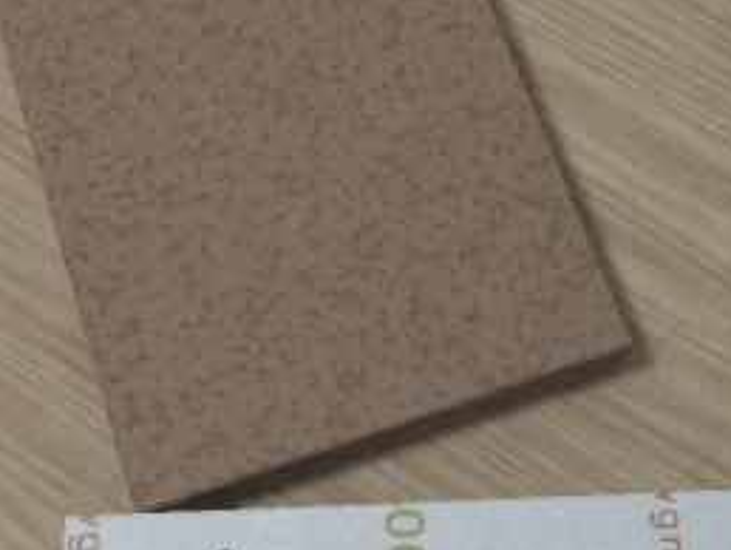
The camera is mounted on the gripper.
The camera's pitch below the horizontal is 71°.
